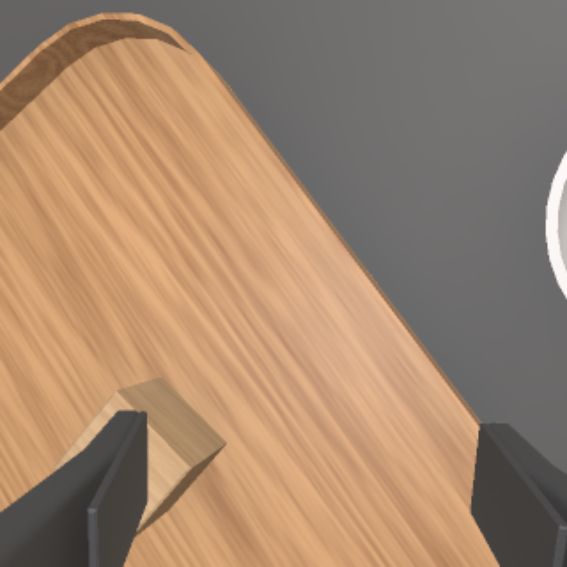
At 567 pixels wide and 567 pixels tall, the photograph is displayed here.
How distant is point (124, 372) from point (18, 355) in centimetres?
4.7

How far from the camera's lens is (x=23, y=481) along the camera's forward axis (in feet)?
0.77

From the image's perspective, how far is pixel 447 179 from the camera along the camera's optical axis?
7.93 inches

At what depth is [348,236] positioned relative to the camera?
0.686ft

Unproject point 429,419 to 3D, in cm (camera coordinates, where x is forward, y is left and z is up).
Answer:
(19.9, -4.7, -4.4)

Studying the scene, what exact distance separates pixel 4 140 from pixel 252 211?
0.11 m

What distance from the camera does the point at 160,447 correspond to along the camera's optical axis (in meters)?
0.18

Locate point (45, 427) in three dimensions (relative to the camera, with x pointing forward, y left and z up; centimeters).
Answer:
(23.4, 9.2, -5.6)

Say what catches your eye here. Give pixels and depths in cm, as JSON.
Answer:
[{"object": "cube", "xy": [167, 442], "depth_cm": 18.6}, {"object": "tray", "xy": [259, 325], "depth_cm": 21.3}]

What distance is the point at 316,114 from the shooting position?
0.21 metres

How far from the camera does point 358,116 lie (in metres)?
0.21

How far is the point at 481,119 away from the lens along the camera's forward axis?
0.20 metres

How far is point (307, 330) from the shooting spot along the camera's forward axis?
20.9 centimetres
